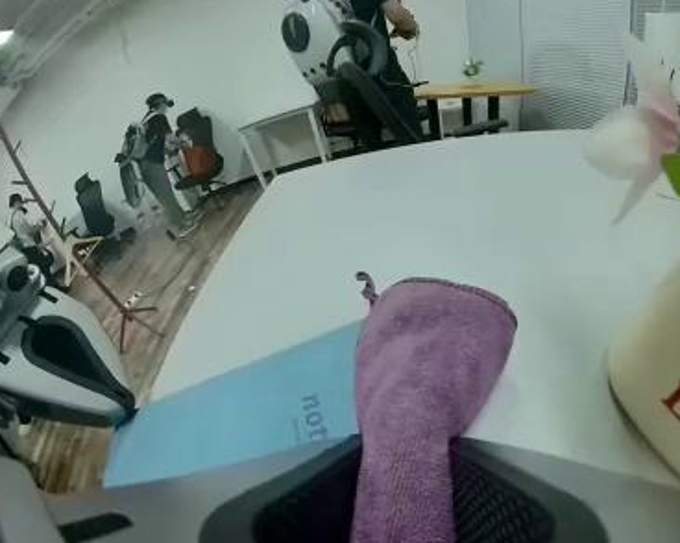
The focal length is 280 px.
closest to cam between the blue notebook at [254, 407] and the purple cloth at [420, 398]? The purple cloth is closest.
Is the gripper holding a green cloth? No, the cloth in the gripper is purple.
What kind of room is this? An office-like room with a wood-look floor
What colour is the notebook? Light blue
